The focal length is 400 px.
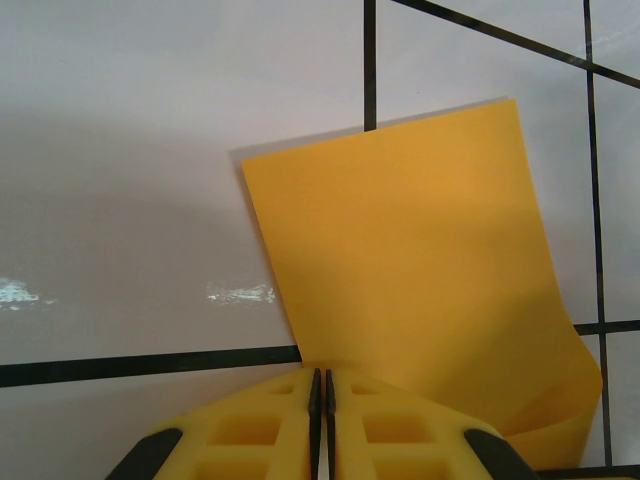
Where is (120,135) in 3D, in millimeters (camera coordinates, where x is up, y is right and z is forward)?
(22, -41, 82)

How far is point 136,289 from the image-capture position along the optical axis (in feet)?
0.266

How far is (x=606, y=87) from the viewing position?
15.6cm

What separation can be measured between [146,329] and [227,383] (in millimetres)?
21

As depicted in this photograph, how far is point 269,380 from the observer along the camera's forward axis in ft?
0.270

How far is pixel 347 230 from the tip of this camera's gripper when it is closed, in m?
0.038

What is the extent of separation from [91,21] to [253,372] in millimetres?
82

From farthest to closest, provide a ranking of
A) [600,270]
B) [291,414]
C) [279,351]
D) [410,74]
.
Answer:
[600,270]
[410,74]
[279,351]
[291,414]

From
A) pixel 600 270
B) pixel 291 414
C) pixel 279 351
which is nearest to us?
pixel 291 414

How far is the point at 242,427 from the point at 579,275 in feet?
0.426

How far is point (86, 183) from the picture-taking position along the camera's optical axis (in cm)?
7.9

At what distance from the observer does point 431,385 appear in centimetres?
11.0

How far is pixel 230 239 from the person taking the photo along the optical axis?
0.295 feet

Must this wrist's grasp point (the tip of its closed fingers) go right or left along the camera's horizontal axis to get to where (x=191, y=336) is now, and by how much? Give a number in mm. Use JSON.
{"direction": "left", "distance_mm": 29}

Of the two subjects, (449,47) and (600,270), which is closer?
(449,47)

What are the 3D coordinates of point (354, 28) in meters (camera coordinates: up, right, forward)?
(0.059, 0.010, 0.108)

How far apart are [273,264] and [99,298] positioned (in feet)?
0.121

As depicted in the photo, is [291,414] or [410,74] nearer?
[291,414]

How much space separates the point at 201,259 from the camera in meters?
0.087

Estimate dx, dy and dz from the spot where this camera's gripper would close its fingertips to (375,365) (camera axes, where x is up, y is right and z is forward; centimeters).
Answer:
(0.2, 1.4, 0.9)

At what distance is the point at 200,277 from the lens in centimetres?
8.7

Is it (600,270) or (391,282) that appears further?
(600,270)

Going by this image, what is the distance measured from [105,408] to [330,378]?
0.046 metres

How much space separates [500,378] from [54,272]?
122 mm

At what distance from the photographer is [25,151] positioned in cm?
7.5

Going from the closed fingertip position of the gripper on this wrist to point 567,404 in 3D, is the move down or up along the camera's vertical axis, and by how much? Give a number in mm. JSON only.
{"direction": "down", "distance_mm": 21}

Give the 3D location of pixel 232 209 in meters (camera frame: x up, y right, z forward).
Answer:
(0.008, -0.020, 0.091)
